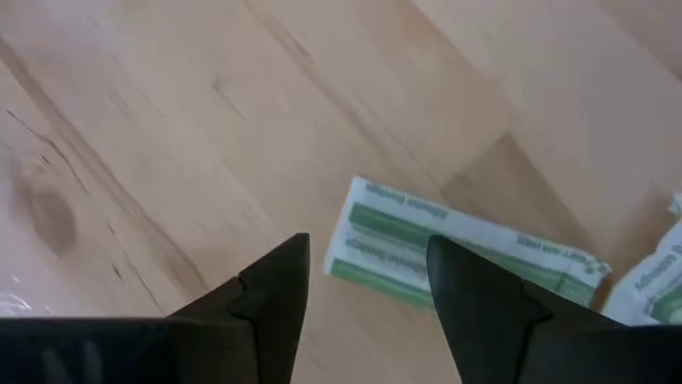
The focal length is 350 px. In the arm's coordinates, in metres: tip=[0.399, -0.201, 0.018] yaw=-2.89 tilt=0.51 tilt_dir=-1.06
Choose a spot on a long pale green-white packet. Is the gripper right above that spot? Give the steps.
Long pale green-white packet: at (389, 220)
Going straight down, the gripper lands at: (376, 254)
Offset right in the image: about 0.004 m
Offset up in the image: about 0.011 m
Image right, in the arm's axes = (cos(yaw), sin(yaw)) = (cos(-2.89), sin(-2.89)) = (-0.969, -0.249)
Image up, in the arm's axes = (-sin(yaw), cos(yaw)) = (0.249, -0.969)
Move = offset right * image right + offset up * image up = 0.004 * (-0.969, -0.249) + 0.011 * (0.249, -0.969) = (-0.001, -0.012) m
Goal = tip + move = (0.399, -0.201) + (-0.001, -0.012) = (0.398, -0.213) m
Distance to move = sqrt((-0.001)^2 + (-0.012)^2) = 0.012 m
Lined up (within 0.02 m)? 0.012 < 0.02, so yes
